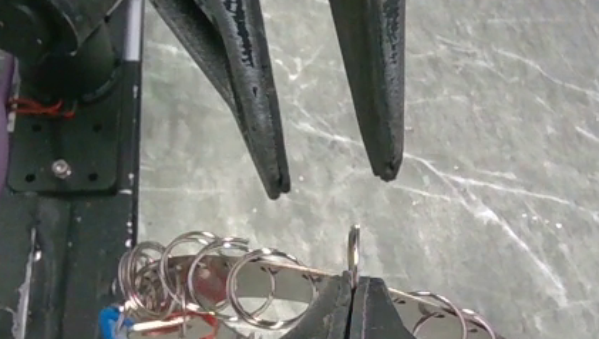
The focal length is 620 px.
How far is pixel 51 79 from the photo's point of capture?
454 millimetres

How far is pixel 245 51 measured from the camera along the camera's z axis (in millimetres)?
136

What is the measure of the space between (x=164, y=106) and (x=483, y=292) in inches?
11.12

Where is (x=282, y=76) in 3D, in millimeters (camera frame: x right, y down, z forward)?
(-12, -76, 522)

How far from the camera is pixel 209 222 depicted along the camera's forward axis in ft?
1.490

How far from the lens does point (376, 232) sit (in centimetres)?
46.0

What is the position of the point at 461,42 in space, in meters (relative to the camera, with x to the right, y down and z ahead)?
(0.149, -0.116, 0.559)

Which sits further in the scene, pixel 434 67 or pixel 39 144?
pixel 434 67

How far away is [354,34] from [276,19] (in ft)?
1.352

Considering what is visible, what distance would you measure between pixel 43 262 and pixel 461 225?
297mm

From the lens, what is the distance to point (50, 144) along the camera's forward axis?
46.2 centimetres

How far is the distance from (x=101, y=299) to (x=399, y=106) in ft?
1.087

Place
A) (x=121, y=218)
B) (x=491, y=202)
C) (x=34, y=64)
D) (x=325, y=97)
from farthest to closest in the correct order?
1. (x=325, y=97)
2. (x=491, y=202)
3. (x=121, y=218)
4. (x=34, y=64)

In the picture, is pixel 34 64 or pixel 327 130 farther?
pixel 327 130

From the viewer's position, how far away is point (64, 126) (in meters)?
0.470

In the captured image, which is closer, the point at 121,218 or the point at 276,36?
the point at 121,218

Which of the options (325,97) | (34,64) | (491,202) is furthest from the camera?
(325,97)

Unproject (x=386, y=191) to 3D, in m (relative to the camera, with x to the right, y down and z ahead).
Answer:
(0.068, 0.017, 0.478)

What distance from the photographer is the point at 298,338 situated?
0.332 ft

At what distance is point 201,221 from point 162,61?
14.3cm

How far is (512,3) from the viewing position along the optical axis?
58.9cm

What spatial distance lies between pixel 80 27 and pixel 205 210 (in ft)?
0.479

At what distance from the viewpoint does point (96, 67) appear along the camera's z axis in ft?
1.507
